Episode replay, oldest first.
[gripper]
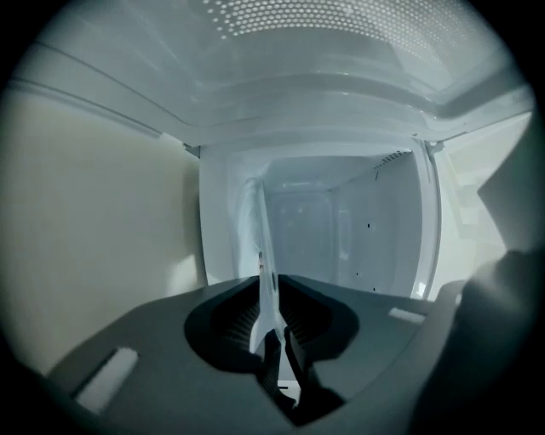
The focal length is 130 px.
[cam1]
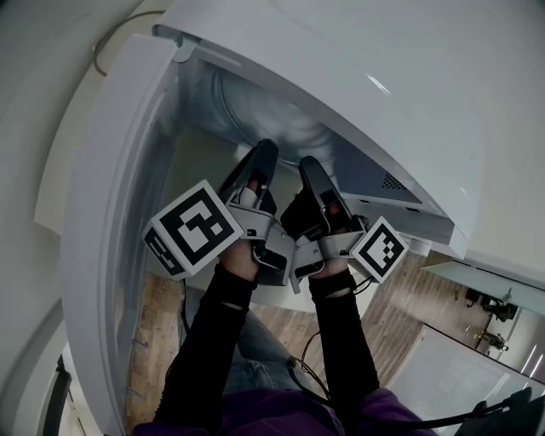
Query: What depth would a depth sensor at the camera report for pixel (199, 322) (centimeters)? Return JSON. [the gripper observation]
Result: {"value_cm": 4.2}
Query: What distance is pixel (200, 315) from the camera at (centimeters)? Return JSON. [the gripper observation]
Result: {"value_cm": 4.6}
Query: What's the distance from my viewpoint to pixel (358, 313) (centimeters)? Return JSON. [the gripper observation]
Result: {"value_cm": 4.4}
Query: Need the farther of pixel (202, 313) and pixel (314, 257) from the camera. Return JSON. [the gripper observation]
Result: {"value": "pixel (314, 257)"}
